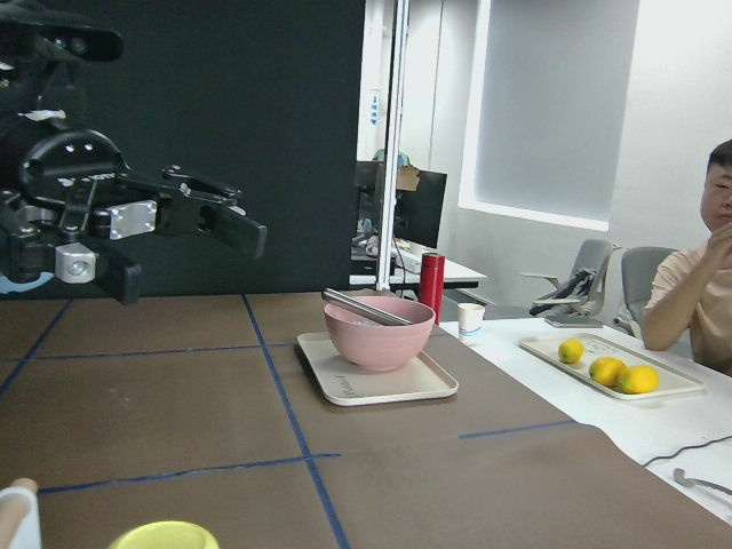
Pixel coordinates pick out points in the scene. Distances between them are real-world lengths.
| distance pixel (81, 326) to pixel (183, 486) | 638 millimeters |
| camera depth of pixel (183, 486) | 574 millimeters |
| depth margin pixel (597, 214) over pixel (198, 302) | 2069 millimeters |
| real distance pixel (198, 302) to pixel (597, 214) | 2826 millimeters |
| pixel (81, 326) z-depth | 1071 millimeters |
| pixel (135, 349) distance from lens | 960 millimeters |
| nearer the camera, pixel (548, 364) or pixel (631, 398) | pixel (631, 398) |
| pixel (135, 349) ↔ pixel (631, 398) distance | 985 millimeters |
